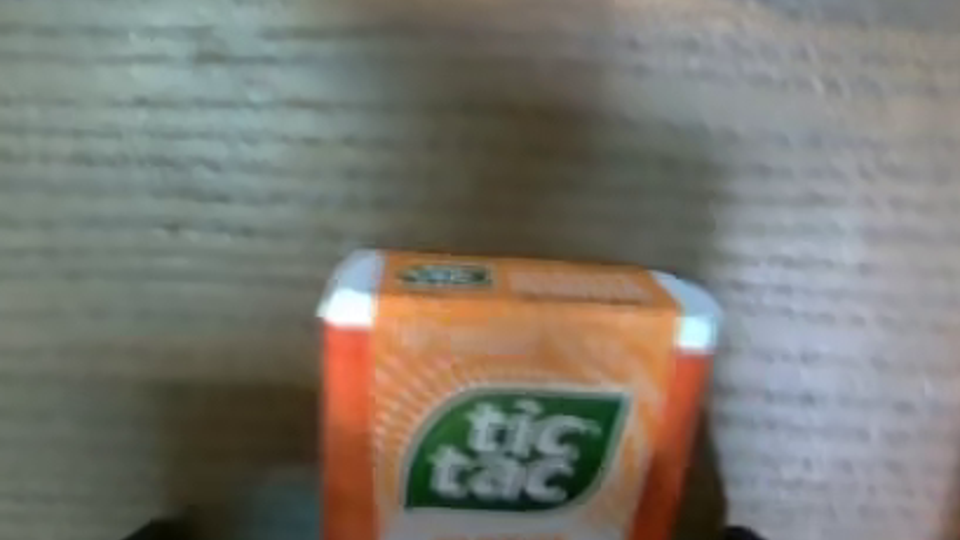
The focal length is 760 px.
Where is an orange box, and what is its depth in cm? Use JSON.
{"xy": [522, 367], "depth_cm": 7.5}
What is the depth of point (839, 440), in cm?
9.2
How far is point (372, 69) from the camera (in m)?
0.078
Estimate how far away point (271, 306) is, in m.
0.086
